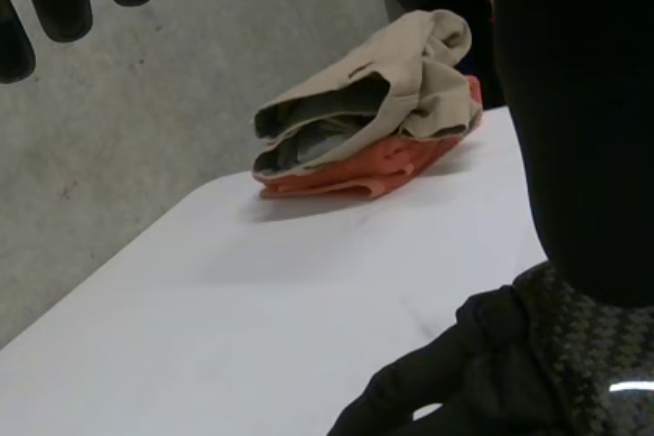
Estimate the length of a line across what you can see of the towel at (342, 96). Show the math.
Physical size ≈ 19.9 cm
Endpoints: (254, 119), (453, 69)
Size in pixels = √((453 − 254)² + (119 − 69)²) = 205 px
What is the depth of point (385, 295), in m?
0.437
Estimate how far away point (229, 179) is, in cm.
91.7
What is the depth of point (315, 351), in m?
0.411
